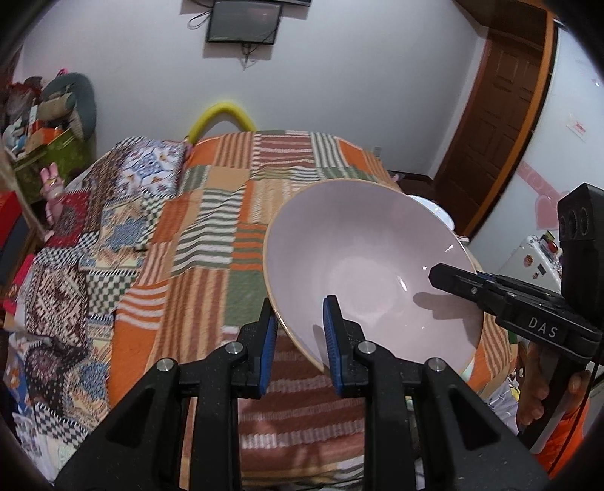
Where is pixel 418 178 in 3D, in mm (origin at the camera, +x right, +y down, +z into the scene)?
(1280, -734, 2274)

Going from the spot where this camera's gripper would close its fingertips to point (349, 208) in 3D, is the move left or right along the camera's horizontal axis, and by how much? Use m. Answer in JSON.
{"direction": "right", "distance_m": 0.037}

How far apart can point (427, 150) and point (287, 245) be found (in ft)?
8.227

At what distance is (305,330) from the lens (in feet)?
0.394

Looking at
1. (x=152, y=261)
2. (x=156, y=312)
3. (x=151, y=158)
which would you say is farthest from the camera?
(x=151, y=158)

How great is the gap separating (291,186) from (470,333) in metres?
0.523

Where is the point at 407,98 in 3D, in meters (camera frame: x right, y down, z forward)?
(0.883, -1.227, 1.532)

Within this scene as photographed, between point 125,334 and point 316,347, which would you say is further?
point 125,334

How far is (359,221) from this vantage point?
0.601ft

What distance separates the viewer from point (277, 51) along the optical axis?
1053 millimetres

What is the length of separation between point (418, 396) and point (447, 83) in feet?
8.120

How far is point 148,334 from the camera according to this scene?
27.9 cm

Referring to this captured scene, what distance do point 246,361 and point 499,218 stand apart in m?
1.630

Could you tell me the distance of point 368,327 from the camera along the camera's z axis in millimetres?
152

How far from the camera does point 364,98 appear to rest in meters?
1.459

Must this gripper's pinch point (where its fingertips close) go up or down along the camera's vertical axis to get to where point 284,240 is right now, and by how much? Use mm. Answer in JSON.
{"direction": "up", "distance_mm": 37}

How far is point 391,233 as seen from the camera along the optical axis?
7.36 inches

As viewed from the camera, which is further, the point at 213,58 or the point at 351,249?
the point at 213,58

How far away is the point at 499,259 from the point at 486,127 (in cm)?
130.5

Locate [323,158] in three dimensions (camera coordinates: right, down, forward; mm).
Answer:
(68, -282, 729)

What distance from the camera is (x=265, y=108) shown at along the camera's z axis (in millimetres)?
1334

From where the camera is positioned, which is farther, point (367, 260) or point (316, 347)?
point (367, 260)

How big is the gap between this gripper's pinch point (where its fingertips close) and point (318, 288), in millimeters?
28

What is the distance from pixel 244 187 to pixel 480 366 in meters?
0.637

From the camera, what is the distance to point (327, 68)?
4.007ft

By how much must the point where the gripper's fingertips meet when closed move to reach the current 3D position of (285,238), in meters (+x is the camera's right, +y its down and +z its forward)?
(-0.010, -0.038, 0.008)

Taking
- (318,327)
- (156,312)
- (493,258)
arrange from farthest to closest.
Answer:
(493,258) → (156,312) → (318,327)
